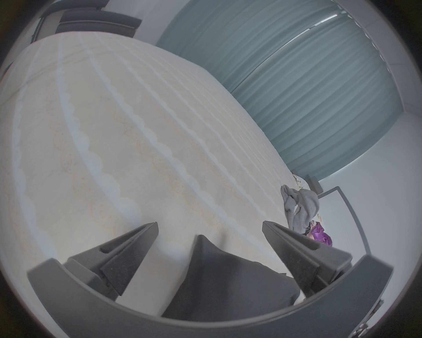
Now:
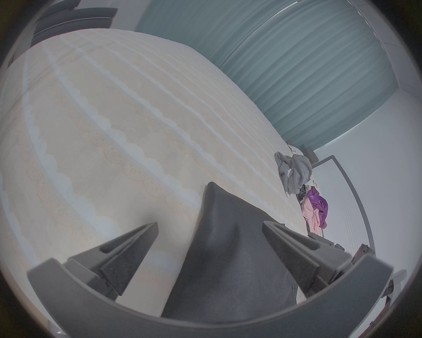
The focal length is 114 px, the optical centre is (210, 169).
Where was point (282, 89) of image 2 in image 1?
[290, 117]
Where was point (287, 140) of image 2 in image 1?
[292, 170]
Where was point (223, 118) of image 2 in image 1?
[229, 147]
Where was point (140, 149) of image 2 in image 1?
[116, 184]
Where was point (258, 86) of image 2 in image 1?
[267, 113]
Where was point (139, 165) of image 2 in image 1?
[111, 206]
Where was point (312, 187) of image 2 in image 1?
[317, 223]
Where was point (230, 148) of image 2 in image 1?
[234, 184]
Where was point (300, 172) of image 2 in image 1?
[307, 210]
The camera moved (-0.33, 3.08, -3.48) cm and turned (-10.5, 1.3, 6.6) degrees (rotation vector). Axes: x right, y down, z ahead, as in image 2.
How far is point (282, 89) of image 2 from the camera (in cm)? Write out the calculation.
Same point in image 1: (290, 117)
Lens distortion: too large to triangulate
Depth ≈ 102.0 cm
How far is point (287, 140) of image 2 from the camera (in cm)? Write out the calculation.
Same point in image 1: (292, 170)
Lens distortion: too large to triangulate
Depth ≈ 141.0 cm
